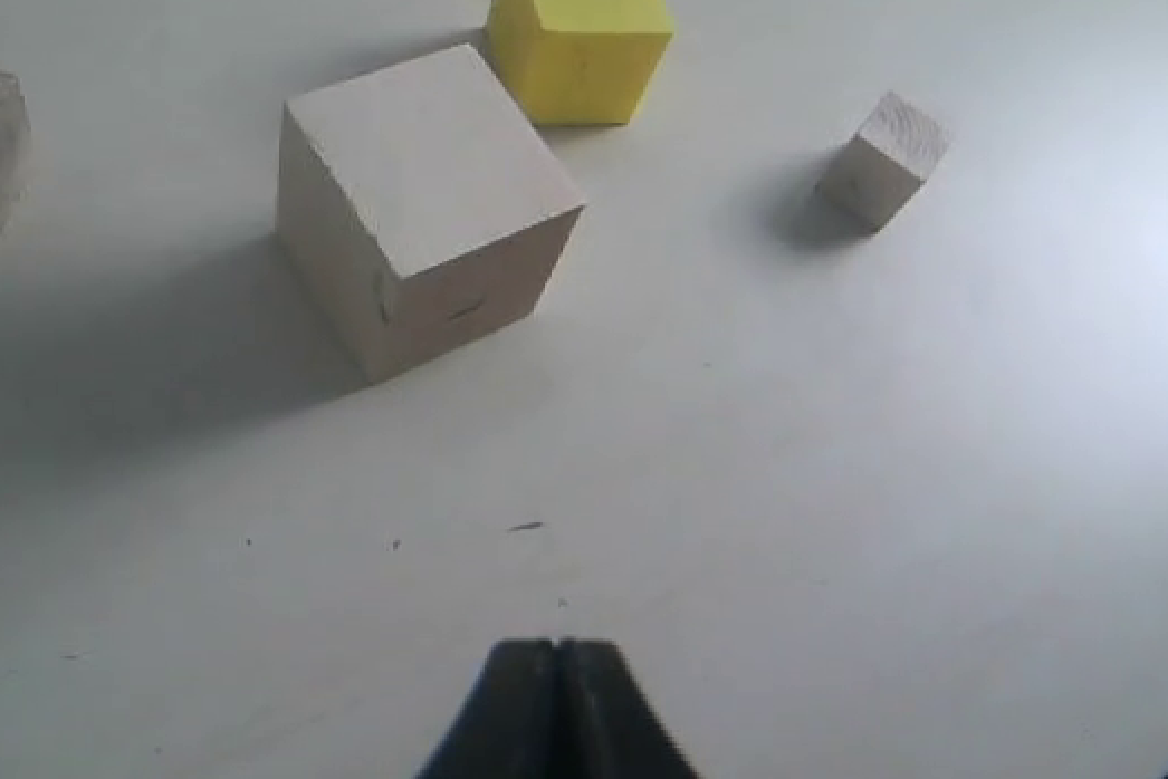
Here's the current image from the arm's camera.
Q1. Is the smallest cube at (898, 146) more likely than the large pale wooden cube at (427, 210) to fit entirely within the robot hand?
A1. yes

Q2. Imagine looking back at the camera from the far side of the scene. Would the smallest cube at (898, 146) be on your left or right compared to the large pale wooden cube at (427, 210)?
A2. left

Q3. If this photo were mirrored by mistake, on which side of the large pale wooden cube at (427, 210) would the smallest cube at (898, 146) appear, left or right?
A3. left

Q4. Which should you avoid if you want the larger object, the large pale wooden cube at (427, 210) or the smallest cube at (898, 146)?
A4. the smallest cube

